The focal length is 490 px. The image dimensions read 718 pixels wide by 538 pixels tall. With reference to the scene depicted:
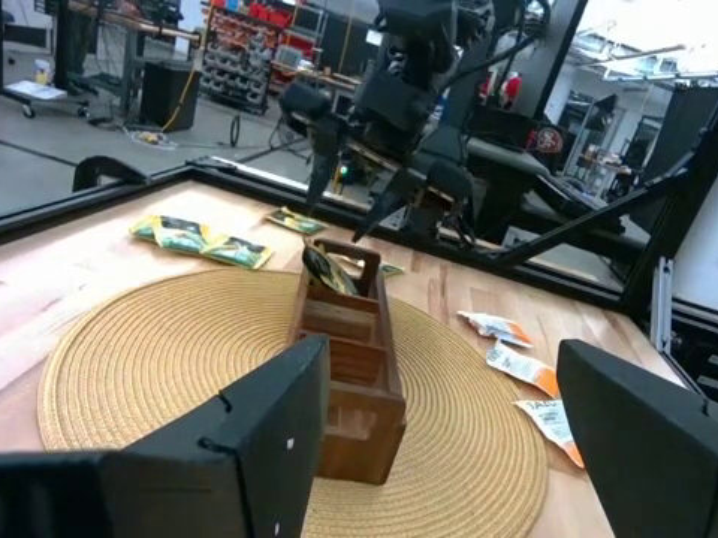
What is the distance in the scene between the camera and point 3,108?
10.883 feet

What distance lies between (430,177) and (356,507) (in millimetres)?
270

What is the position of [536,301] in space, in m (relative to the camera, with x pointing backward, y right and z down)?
(-0.656, 0.249, 0.045)

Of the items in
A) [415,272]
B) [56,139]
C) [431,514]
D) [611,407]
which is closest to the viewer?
[611,407]

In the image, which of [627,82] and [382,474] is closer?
[382,474]

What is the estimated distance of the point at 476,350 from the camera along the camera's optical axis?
47.4 cm

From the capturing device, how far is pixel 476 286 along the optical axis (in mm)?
652

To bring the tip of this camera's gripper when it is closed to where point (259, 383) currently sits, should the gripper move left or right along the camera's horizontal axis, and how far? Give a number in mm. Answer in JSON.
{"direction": "left", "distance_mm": 37}

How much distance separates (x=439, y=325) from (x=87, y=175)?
475 mm

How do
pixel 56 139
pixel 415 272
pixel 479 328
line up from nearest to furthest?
pixel 479 328
pixel 415 272
pixel 56 139

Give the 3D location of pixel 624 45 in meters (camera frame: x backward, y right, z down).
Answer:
(-3.456, 2.001, -1.687)

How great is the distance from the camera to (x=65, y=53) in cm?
344.8

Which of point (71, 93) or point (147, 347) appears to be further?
point (71, 93)

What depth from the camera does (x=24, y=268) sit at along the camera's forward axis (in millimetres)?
410

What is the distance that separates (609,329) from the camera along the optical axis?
0.629 meters

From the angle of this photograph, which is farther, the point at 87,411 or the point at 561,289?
the point at 561,289

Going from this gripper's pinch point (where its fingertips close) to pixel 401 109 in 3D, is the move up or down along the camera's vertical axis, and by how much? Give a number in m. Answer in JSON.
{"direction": "up", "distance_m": 0.146}

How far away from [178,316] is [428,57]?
0.286 m

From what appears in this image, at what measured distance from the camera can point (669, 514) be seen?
0.216 feet

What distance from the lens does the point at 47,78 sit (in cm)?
351.7

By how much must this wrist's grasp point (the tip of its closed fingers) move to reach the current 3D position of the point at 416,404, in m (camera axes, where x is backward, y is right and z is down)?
(-0.258, 0.024, 0.083)

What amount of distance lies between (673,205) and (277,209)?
571 millimetres

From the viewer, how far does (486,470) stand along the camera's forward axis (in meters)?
0.315

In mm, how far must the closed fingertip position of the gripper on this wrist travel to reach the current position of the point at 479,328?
440

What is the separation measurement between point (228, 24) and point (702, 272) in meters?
3.650

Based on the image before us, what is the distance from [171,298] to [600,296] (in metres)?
0.604

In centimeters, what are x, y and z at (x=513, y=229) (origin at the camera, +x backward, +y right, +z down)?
(-89.1, 29.4, -7.5)
